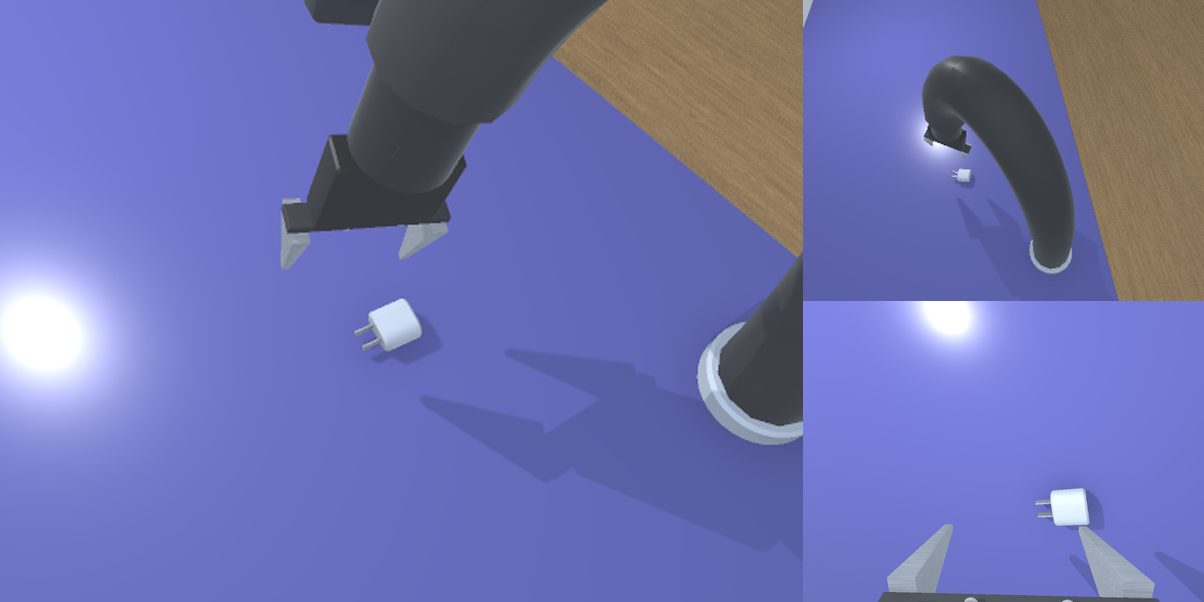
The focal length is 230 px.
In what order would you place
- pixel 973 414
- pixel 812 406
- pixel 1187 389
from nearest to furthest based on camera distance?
pixel 1187 389 → pixel 973 414 → pixel 812 406

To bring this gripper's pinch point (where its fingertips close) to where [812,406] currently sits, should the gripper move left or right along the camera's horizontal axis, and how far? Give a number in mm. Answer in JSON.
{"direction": "left", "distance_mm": 242}

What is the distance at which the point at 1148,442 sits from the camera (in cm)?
19.1

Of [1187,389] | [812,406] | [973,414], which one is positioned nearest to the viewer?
[1187,389]

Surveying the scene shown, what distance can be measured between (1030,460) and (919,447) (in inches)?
4.80

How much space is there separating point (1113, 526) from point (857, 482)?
295 mm

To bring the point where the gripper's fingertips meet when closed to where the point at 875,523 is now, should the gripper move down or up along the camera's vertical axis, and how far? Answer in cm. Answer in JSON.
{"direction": "down", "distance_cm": 4.5}

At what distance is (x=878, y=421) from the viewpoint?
26.5 centimetres

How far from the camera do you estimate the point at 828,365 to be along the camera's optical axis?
0.27 m

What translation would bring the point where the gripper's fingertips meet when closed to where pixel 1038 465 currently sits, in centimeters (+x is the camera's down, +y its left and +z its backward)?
(-3.3, -2.6, -7.8)

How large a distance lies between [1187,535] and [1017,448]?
0.530 feet

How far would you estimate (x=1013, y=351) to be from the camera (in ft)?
0.68

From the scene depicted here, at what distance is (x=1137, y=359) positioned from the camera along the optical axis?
7.13 inches

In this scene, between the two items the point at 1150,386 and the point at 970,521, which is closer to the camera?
the point at 1150,386

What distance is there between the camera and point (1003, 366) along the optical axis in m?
0.21

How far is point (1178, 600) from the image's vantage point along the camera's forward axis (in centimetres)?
21.1

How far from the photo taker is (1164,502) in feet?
0.65

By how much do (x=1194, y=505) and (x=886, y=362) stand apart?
0.32 m

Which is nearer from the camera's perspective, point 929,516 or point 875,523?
point 929,516

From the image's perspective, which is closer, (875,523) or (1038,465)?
(1038,465)

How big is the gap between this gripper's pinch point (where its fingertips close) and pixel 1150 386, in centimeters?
15.0

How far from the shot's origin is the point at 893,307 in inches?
9.07

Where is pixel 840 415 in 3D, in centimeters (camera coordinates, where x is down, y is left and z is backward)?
(-4.3, 19.3, -27.9)

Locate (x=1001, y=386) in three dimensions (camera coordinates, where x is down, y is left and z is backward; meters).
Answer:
(-0.060, 0.001, -0.216)

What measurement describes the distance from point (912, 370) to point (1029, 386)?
0.12 meters

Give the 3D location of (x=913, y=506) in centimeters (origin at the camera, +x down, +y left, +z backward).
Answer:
(6.4, 10.6, -27.6)

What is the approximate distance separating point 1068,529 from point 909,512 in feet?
0.60
